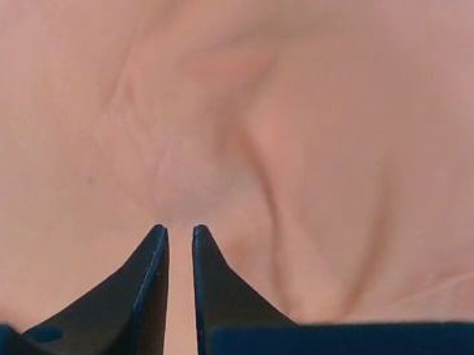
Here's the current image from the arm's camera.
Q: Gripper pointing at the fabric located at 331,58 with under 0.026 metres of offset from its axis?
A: No.
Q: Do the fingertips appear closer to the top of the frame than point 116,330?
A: Yes.
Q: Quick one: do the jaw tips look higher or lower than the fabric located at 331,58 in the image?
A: The jaw tips are lower in the image.
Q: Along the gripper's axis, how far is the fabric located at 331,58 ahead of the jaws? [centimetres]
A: About 6.9 centimetres, forward only.
